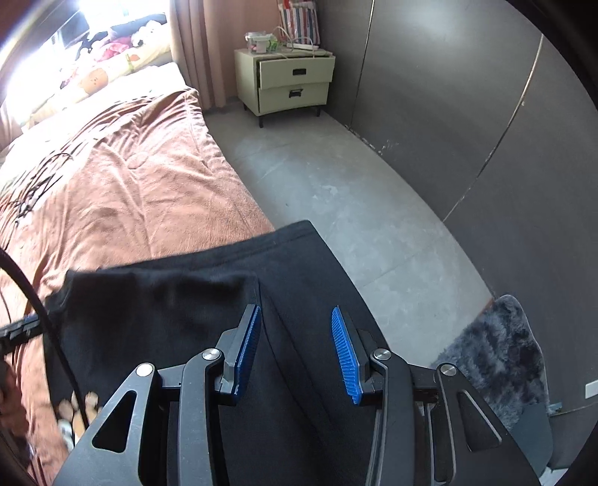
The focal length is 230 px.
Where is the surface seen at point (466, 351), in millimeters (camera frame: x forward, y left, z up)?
(630, -603, -358)

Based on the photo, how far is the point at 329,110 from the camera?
1.306 metres

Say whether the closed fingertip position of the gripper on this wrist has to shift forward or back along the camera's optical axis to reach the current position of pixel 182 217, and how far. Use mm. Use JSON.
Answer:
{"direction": "forward", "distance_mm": 186}

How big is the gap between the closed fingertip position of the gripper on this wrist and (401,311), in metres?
0.699

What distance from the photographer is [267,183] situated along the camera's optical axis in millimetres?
950

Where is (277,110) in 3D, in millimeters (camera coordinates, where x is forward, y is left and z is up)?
(1161, 112, 794)

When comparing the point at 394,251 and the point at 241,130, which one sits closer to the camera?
the point at 394,251

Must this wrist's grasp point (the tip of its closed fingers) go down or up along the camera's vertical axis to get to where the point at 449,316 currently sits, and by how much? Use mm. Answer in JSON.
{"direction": "down", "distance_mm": 205}

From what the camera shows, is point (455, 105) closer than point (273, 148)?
Yes

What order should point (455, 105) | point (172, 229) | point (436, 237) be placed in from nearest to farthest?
point (172, 229)
point (455, 105)
point (436, 237)

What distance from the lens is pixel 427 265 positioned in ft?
2.693

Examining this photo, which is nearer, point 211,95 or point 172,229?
point 172,229

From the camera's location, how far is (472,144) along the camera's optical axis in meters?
0.650

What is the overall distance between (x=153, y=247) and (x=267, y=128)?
1122 mm

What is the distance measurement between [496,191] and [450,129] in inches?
12.19

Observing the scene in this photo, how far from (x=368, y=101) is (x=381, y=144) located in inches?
9.63

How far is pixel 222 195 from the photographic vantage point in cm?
33.9

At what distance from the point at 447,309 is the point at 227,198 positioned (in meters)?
0.824

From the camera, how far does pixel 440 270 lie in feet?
2.680

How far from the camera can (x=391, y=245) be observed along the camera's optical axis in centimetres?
84.5

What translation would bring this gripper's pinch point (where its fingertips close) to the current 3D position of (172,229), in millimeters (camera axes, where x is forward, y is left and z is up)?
(175, 180, 68)

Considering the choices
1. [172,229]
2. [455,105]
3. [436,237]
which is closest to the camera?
[172,229]

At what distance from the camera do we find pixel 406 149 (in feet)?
3.164

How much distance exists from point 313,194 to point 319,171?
15.7 centimetres

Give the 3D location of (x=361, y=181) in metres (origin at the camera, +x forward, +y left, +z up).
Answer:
(1.017, -0.292, 0.320)

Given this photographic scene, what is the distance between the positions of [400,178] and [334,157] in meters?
0.350

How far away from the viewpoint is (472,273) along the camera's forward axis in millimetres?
831
